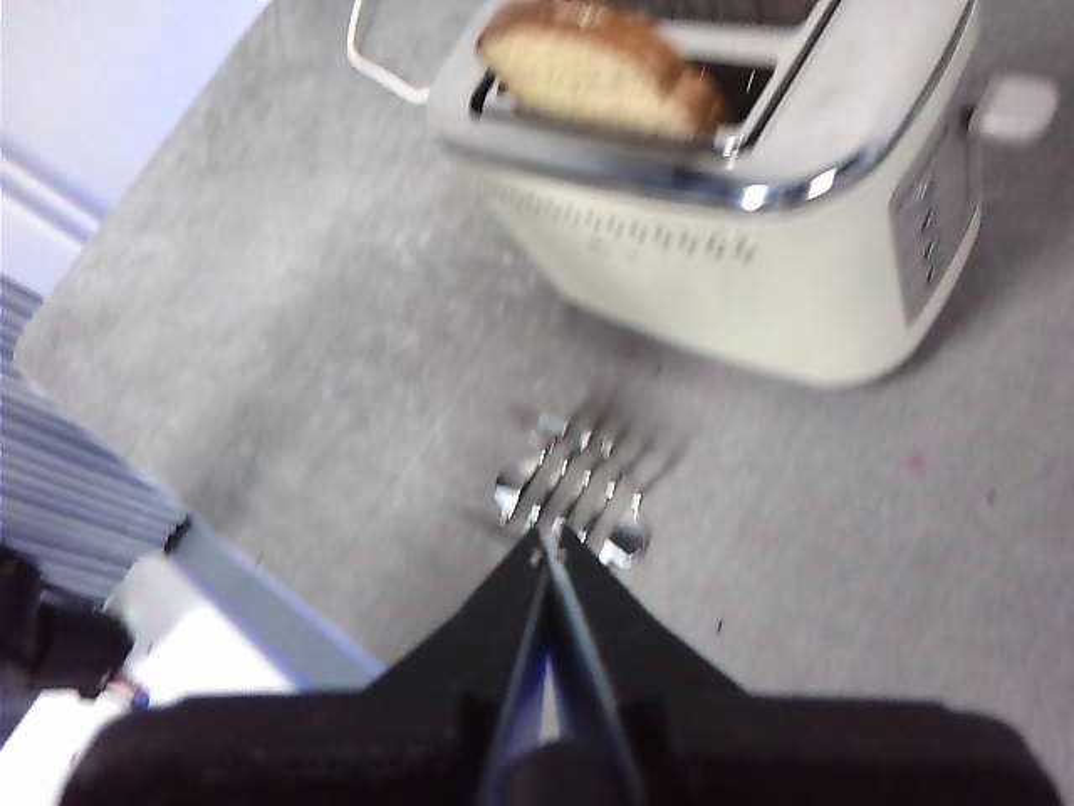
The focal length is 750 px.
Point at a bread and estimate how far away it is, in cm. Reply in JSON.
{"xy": [579, 62], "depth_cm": 30.8}
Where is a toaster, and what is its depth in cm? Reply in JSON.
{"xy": [796, 247], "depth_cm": 30.1}
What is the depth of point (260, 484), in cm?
59.1
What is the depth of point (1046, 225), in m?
0.411
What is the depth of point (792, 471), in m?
0.415
